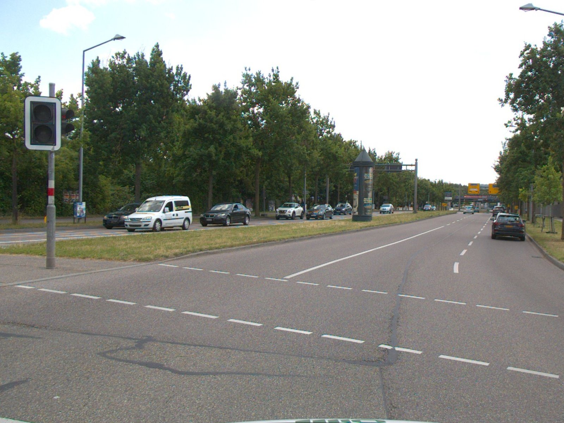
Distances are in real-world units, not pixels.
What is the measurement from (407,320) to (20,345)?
480 cm

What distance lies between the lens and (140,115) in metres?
38.4

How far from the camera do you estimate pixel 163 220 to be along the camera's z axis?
1120 inches

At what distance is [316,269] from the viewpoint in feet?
43.0

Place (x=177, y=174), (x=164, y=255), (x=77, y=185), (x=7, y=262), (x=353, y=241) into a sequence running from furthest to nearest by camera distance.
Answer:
(x=177, y=174) > (x=77, y=185) > (x=353, y=241) > (x=164, y=255) > (x=7, y=262)

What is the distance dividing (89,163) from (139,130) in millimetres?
4055

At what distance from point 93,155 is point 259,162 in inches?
896

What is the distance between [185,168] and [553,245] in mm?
29549

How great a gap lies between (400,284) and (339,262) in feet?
12.1

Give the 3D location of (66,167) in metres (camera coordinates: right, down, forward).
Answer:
(-14.42, -2.80, 38.88)

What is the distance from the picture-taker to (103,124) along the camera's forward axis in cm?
3773

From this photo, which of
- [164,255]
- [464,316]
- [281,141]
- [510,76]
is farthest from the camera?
[281,141]

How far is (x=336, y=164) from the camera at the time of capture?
74081 mm

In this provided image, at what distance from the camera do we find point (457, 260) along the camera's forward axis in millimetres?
17039

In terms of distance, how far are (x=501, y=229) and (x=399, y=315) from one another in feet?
79.6

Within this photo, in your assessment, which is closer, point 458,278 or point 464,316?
point 464,316

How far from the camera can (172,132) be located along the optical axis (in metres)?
38.4

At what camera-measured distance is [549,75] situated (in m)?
27.6

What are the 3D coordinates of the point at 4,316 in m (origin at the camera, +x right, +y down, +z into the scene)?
(-3.35, 1.20, 7.04)

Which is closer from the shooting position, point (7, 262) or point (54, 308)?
point (54, 308)

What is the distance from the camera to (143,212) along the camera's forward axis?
2821 cm

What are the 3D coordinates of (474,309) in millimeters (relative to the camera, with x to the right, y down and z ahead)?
(3018, 1468, 8792)

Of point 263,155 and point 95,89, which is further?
point 263,155
